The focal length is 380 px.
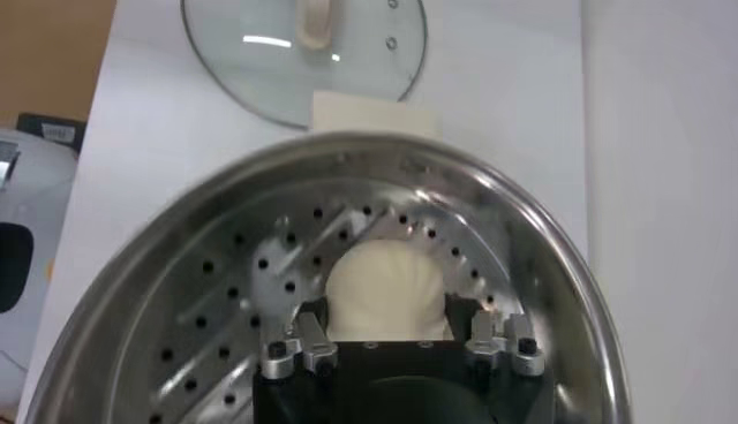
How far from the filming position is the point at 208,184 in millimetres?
178

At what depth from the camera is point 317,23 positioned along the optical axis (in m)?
0.412

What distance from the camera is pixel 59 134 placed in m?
0.954

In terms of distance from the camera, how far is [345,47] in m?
0.449

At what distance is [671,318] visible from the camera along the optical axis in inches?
16.33

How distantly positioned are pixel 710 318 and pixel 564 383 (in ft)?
0.845

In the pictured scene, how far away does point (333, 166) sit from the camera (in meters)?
0.236

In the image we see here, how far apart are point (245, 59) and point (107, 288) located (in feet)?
1.074

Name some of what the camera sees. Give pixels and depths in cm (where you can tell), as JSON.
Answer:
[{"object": "baozi", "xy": [386, 290]}, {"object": "cover", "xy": [301, 50], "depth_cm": 43.4}, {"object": "tray", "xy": [219, 323], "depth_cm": 23.3}]

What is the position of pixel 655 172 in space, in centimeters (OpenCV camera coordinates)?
(33.6, -5.5, 44.5)

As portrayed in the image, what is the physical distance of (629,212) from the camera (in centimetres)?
47.5

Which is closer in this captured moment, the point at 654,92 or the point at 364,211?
the point at 364,211

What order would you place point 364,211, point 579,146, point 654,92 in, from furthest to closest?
1. point 579,146
2. point 654,92
3. point 364,211

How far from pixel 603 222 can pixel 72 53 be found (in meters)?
1.333

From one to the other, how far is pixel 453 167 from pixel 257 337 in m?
0.159

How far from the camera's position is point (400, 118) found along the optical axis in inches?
9.21

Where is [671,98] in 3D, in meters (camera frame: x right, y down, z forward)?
(0.347, -0.139, 0.435)

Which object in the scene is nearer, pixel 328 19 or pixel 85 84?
pixel 328 19
